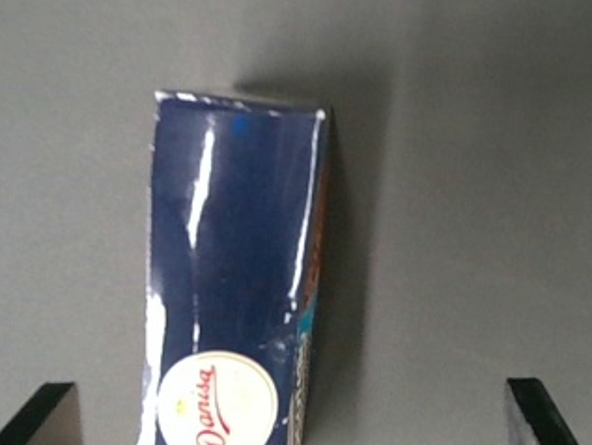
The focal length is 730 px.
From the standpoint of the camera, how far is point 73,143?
0.979 ft

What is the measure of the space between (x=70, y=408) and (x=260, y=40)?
0.582 feet

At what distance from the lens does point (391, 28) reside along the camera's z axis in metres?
0.284

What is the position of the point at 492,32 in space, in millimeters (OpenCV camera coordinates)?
(79, -76, 282)

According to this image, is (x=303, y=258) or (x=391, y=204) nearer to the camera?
(x=303, y=258)

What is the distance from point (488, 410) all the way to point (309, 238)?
0.566 ft

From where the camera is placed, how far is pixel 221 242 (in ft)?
0.572

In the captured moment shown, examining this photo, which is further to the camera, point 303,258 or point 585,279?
point 585,279

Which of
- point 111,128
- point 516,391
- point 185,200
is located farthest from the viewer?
point 111,128

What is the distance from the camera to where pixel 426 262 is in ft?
0.994

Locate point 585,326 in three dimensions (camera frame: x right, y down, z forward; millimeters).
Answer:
(123, 44, 306)

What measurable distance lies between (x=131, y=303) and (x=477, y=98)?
166 mm

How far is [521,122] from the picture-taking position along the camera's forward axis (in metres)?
0.289

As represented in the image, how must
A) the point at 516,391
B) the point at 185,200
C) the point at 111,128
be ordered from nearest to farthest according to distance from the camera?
the point at 516,391 < the point at 185,200 < the point at 111,128

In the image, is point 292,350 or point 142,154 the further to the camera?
point 142,154

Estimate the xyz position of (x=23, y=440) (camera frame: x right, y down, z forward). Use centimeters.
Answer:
(-4.7, 3.7, 13.2)

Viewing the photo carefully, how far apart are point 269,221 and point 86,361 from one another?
0.173 meters

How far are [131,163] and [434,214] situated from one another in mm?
126

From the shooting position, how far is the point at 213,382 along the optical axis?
18.1cm

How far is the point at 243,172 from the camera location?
17.3 centimetres

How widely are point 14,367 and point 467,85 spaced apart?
22.3 cm

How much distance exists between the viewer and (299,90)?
0.291m

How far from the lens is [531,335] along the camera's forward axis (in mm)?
307
